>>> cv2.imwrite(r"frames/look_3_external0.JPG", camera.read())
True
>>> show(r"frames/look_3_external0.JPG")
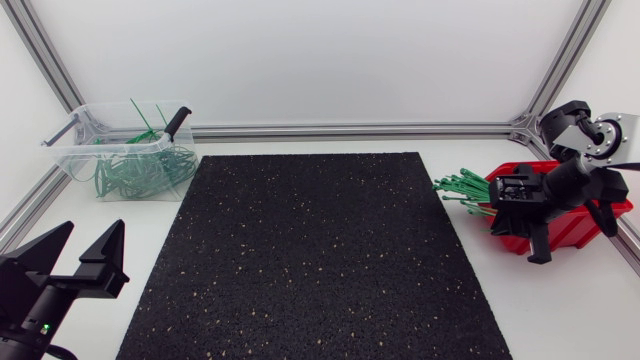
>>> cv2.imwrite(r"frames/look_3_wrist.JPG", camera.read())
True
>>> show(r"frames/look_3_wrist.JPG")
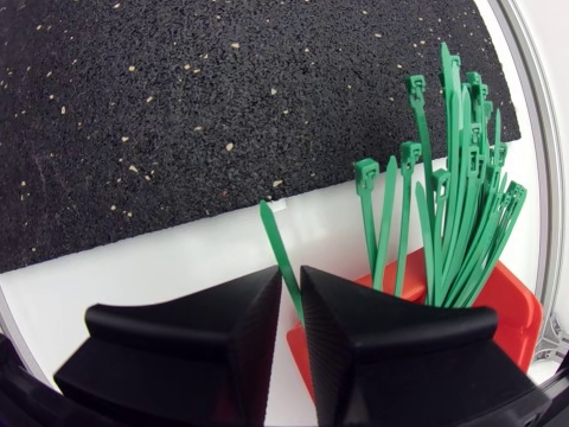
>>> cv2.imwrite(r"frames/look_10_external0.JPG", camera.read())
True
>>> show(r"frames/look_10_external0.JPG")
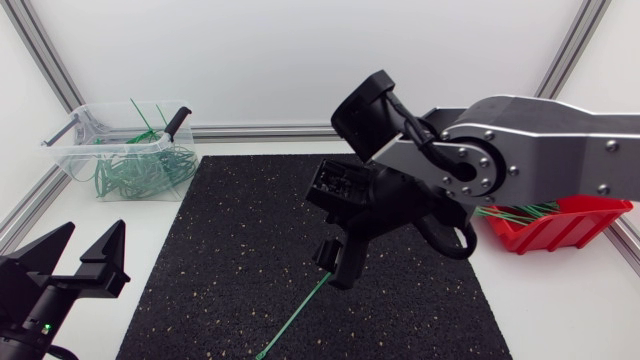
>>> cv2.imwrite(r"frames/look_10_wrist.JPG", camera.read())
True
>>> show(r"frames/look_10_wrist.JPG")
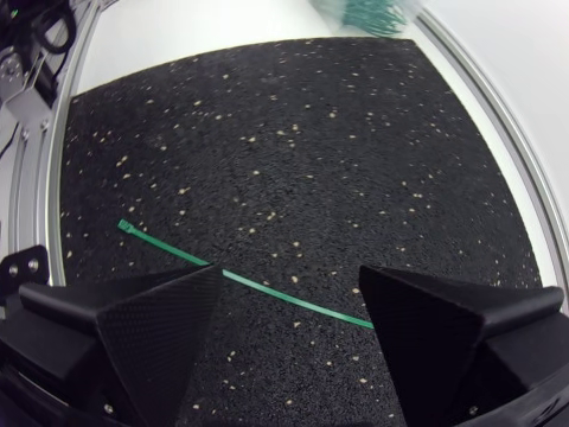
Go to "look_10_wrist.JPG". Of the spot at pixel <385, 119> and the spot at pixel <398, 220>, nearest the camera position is the spot at pixel <398, 220>.
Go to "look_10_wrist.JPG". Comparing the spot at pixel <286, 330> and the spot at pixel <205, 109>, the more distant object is the spot at pixel <205, 109>.
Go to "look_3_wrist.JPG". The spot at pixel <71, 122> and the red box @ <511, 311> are 0.32m apart.
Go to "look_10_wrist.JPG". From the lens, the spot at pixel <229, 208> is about 0.25m away.
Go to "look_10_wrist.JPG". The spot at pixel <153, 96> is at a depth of 0.29m.
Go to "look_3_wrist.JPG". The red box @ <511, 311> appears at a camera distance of 0.12m.
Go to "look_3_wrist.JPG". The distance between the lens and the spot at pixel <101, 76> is 0.14m.
